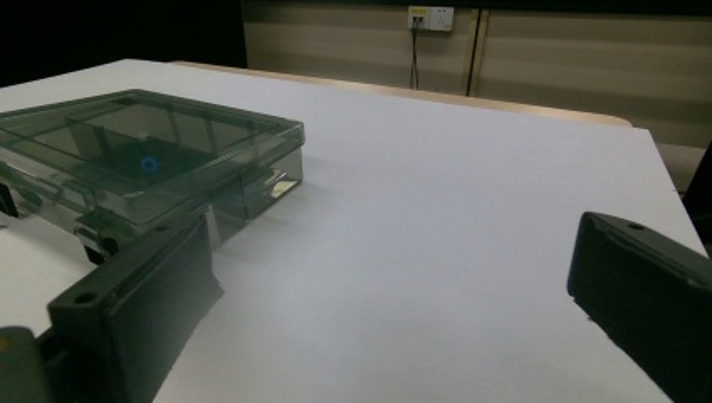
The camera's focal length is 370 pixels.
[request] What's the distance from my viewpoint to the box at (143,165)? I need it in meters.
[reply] Around 0.271 m
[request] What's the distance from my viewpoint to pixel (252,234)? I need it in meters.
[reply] Around 0.231 m
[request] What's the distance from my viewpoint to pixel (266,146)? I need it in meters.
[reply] Around 0.233 m
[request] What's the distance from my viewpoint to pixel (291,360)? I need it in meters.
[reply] Around 0.157 m
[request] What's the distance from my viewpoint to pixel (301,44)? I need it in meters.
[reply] Around 1.642 m
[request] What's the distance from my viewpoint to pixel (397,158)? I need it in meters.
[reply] Around 0.314 m
